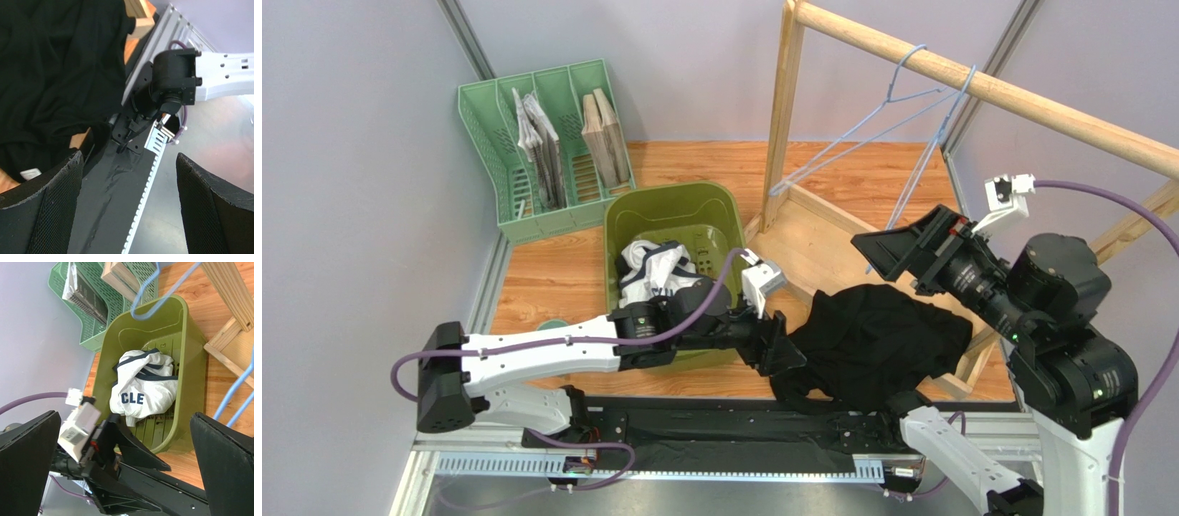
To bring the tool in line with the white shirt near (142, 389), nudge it right.
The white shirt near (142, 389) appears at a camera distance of 0.58 m.
